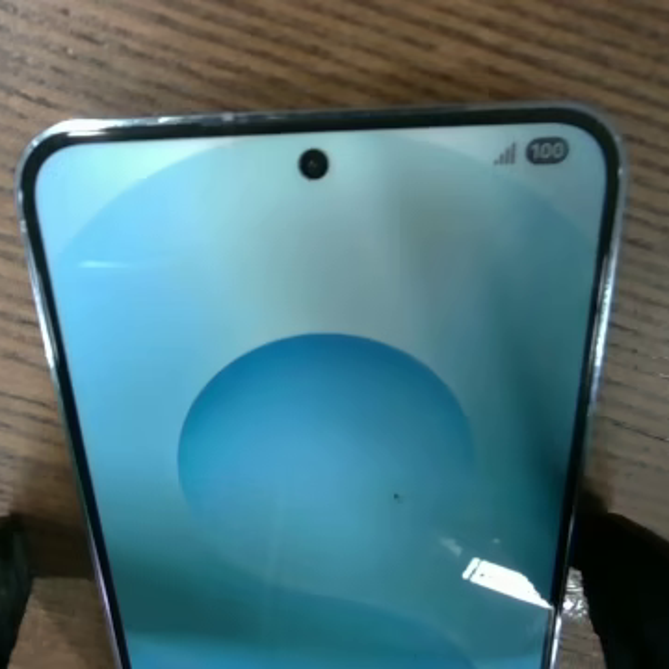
The displacement from the fingertips to the phone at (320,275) in the end-effector frame is 0.2 centimeters right, 4.5 centimeters up and 0.1 centimeters forward.
